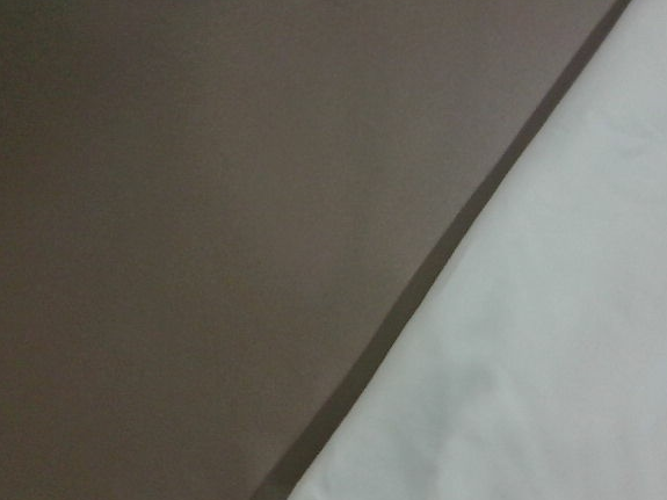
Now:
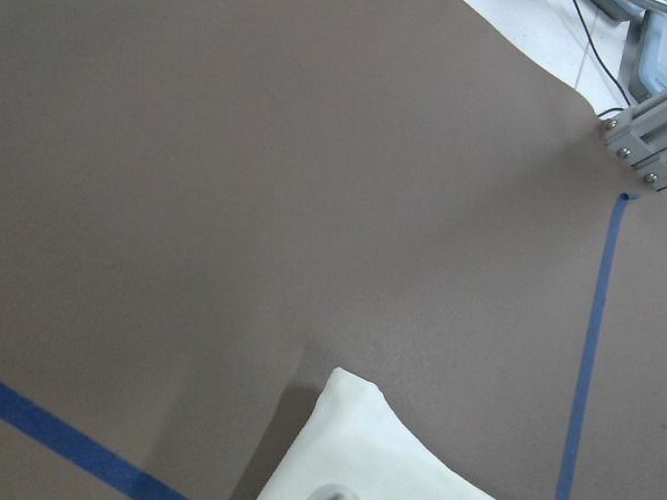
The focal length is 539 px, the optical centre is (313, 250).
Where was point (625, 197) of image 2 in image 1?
out of view
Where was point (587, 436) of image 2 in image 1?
out of view
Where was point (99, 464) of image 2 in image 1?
out of view
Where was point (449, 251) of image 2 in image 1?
out of view
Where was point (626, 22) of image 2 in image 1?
out of view
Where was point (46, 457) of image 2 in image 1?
out of view
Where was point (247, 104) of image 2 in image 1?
out of view
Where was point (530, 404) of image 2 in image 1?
out of view
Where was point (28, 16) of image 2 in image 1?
out of view
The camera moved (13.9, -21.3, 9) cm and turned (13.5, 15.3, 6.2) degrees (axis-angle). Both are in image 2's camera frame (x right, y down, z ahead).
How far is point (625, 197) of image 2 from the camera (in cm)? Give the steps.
In image 1: out of view, so can't triangulate
Depth by eye ~ 42.6 cm
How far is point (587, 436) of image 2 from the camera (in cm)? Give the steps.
In image 1: out of view, so can't triangulate
Depth by eye ~ 32.0 cm
